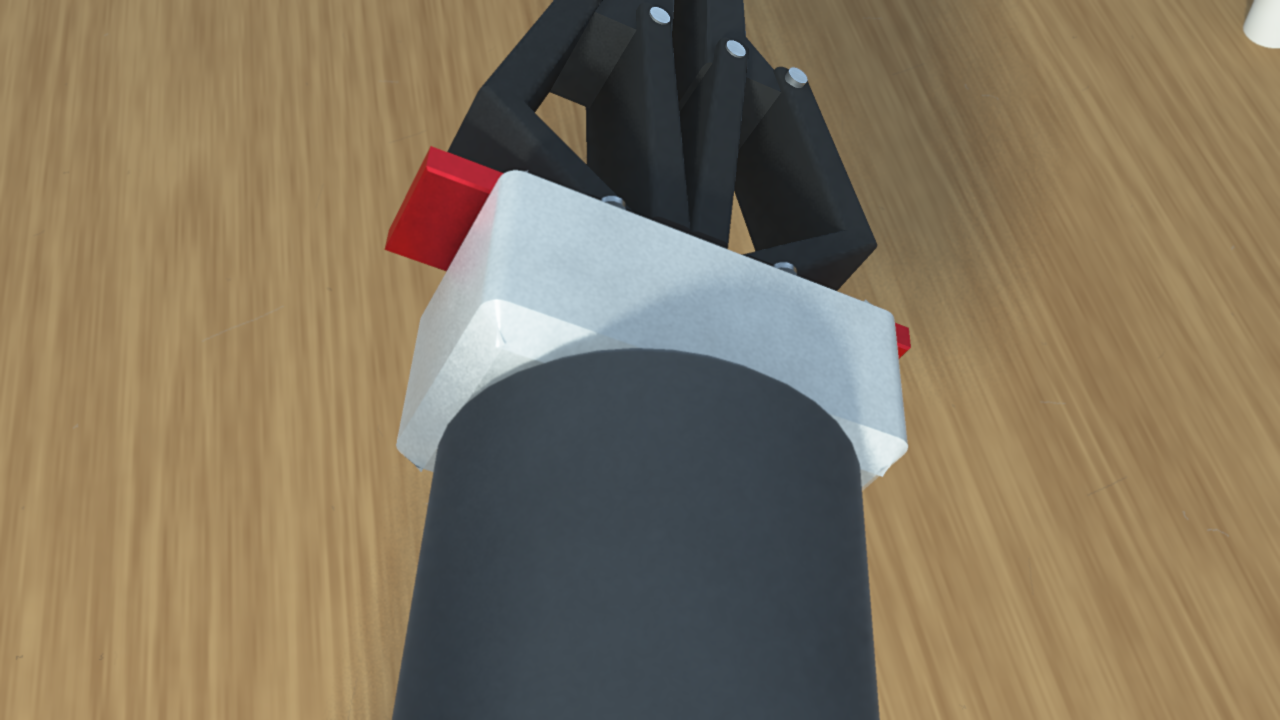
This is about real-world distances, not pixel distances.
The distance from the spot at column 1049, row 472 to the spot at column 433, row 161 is 41.7 cm.
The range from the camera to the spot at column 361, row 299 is 63.9 cm.
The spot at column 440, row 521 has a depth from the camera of 19.6 cm.
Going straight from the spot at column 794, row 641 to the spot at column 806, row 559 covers 1.4 cm.
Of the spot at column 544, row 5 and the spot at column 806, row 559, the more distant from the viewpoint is the spot at column 544, row 5.
